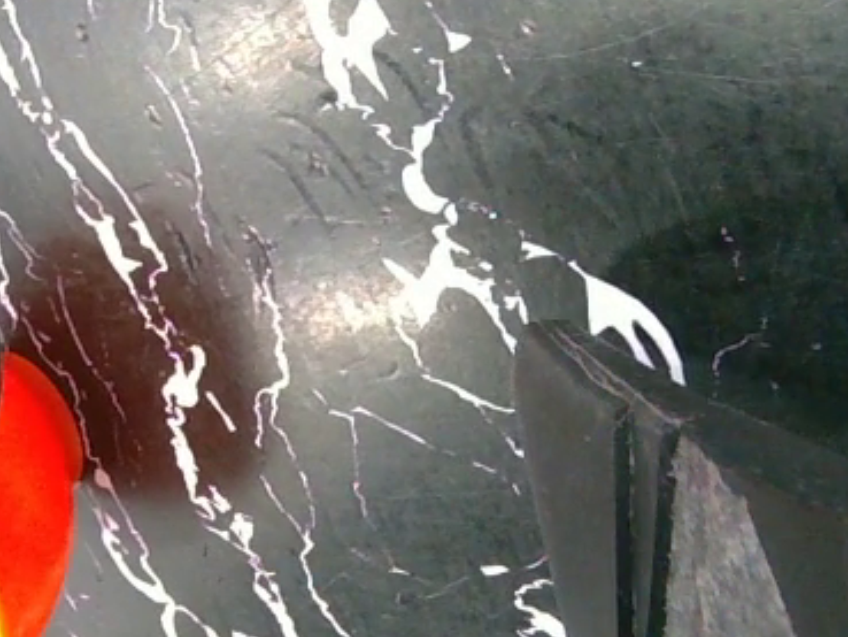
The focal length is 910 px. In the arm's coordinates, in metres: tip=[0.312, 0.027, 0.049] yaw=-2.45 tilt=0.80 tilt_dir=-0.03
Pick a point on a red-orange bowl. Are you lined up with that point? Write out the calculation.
Red-orange bowl: at (10, 562)
Spot straight below the gripper: (377, 259)
Offset right in the image ≈ -0.067 m
Offset up in the image ≈ -0.079 m
Image right, in the arm's axes = (cos(yaw), sin(yaw)) = (cos(-2.45), sin(-2.45)) = (-0.770, -0.638)
Image up, in the arm's axes = (-sin(yaw), cos(yaw)) = (0.638, -0.770)
Move = offset right × image right + offset up × image up = -0.067 × (-0.770, -0.638) + (-0.079) × (0.638, -0.770) = (0.001, 0.104) m
Goal = tip + move = (0.312, 0.027) + (0.001, 0.104) = (0.313, 0.131) m
Distance to move = √(0.001² + 0.104²) = 0.104 m
Lined up (within 0.02 m)? 0.104 ≥ 0.02, so no
